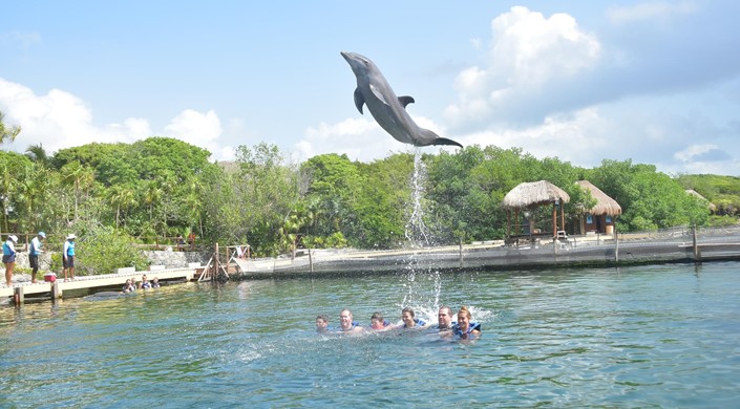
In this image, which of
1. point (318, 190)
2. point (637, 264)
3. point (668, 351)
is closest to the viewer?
point (668, 351)

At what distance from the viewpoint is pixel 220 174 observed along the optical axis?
49438 mm

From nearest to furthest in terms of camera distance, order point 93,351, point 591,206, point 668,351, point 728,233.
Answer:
point 668,351 → point 93,351 → point 728,233 → point 591,206

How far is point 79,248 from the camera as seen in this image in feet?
113

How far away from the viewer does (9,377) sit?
460 inches

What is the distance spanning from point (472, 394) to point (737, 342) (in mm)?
5253

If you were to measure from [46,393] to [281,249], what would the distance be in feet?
119

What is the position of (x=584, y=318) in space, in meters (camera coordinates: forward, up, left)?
(14.98, -2.51, -4.71)

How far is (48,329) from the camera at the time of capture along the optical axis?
57.8 feet

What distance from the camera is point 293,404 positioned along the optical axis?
29.2ft

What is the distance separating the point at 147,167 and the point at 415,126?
5243 cm

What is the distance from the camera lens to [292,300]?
75.3ft

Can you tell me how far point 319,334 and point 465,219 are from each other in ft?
108

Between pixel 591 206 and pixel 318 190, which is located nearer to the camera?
pixel 591 206

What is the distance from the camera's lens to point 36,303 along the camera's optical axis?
25344 mm

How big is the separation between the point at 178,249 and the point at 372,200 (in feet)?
43.5

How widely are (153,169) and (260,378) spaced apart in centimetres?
5076

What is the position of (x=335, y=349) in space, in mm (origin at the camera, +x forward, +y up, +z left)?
(12609, -2693, 642)

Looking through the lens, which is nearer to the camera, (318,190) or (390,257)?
(390,257)

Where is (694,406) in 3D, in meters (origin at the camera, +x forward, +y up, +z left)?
(7.96, -2.36, -3.79)

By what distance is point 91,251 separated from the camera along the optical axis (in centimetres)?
3378

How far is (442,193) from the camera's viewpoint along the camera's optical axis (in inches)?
1876
